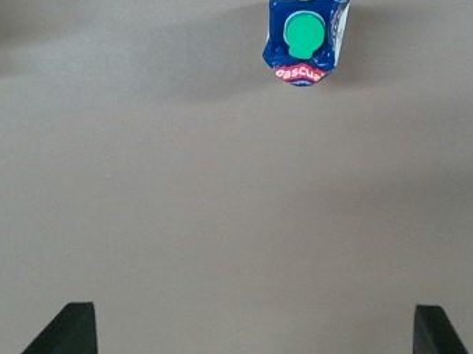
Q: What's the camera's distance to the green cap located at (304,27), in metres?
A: Around 0.422 metres
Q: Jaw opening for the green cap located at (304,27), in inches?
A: Around 1.2 inches
